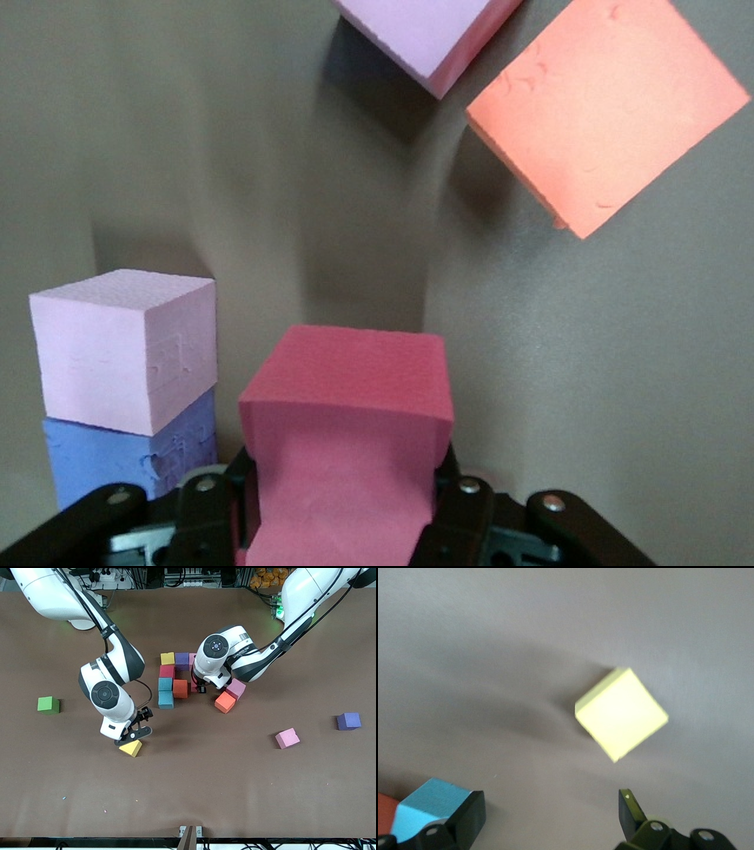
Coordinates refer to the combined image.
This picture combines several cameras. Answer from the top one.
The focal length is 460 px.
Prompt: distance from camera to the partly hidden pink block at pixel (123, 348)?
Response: 20.1 centimeters

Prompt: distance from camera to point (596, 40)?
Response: 13.8 centimeters

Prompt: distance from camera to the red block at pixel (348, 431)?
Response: 12.1 centimeters

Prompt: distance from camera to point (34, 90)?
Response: 23.9 centimeters

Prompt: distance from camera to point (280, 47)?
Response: 21.1 centimeters

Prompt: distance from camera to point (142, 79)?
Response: 22.7 centimeters

